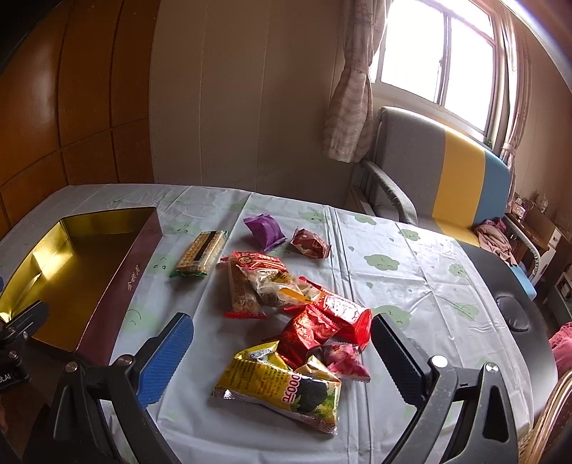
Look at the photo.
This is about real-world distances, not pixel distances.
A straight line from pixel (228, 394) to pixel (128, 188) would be six hundred millimetres long.
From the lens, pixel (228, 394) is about one hundred fifty-eight millimetres away.
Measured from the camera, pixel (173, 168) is one thousand three hundred sixty-four millimetres away.
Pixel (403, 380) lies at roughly sixty-four millimetres from the camera.
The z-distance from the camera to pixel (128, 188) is five hundred two millimetres.
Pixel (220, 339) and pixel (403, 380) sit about one hundred ninety-two millimetres from each other.
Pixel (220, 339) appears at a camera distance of two hundred fourteen millimetres.
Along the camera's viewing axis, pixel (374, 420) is one hundred fifty-two millimetres out.
